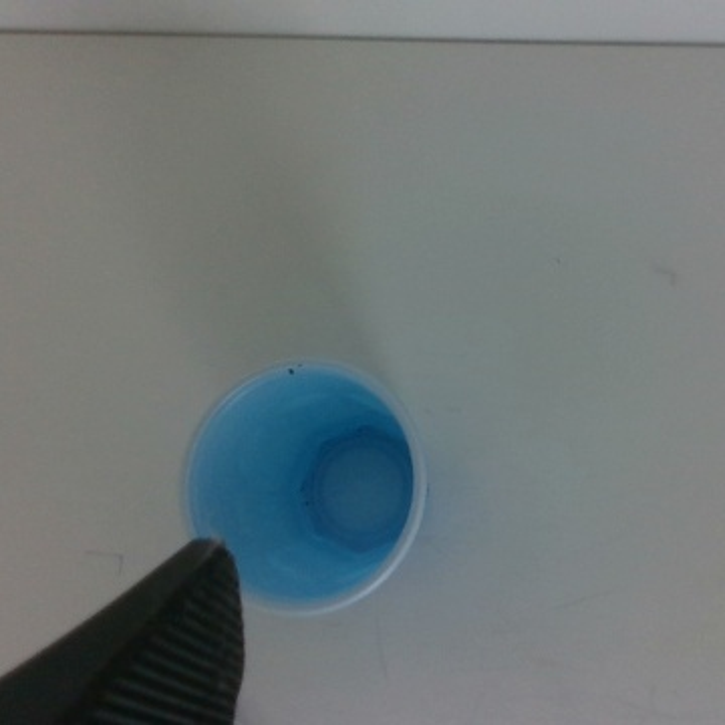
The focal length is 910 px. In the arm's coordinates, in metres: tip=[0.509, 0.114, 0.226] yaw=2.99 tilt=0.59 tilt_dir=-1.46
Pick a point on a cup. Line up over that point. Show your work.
Cup: pixel (303, 486)
Going straight down, the gripper lands at: (590, 574)
Gap right in the picture ≈ -0.104 m
Gap up in the picture ≈ 0.031 m
Picture right, in the arm's axes = (cos(yaw), sin(yaw)) = (cos(2.99), sin(2.99)) = (-0.989, 0.151)
Picture up, in the arm's axes = (-sin(yaw), cos(yaw)) = (-0.151, -0.989)
Move = gap right · picture right + gap up · picture up = -0.104 · (-0.989, 0.151) + 0.031 · (-0.151, -0.989) = (0.098, -0.046) m
New position = tip + move = (0.509, 0.114) + (0.098, -0.046) = (0.607, 0.068) m
Distance to move = √(0.098² + (-0.046)²) = 0.108 m
Lined up before the move (within 0.02 m)? 0.108 ≥ 0.02, so no
